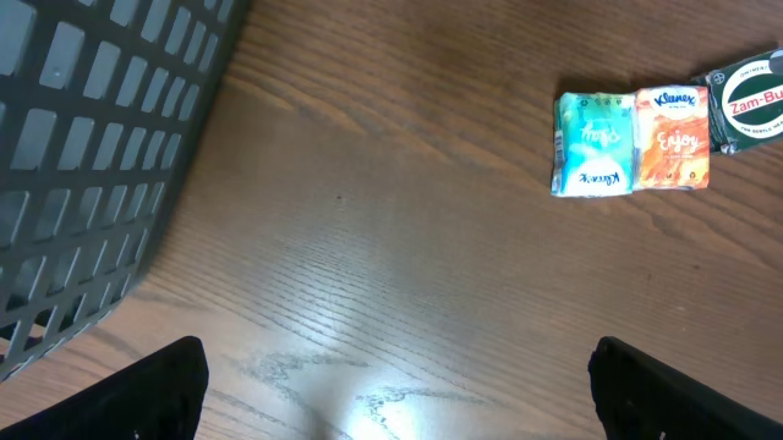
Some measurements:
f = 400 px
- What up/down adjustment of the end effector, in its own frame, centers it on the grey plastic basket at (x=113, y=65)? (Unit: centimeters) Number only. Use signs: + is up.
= 5.7
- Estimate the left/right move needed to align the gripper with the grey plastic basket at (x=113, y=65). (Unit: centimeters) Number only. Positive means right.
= -13.2
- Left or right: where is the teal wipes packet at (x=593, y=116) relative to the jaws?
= right
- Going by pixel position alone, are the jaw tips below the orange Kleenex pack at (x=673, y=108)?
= Yep.
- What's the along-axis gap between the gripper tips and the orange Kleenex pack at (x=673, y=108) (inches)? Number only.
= 8.5
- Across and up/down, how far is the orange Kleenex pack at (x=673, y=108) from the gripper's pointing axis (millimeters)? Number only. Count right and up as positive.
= (198, 21)
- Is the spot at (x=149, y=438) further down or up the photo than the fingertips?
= Down.
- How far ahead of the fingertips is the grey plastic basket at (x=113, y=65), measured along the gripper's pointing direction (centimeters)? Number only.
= 12.6
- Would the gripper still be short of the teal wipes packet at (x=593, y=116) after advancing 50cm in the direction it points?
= Nope.
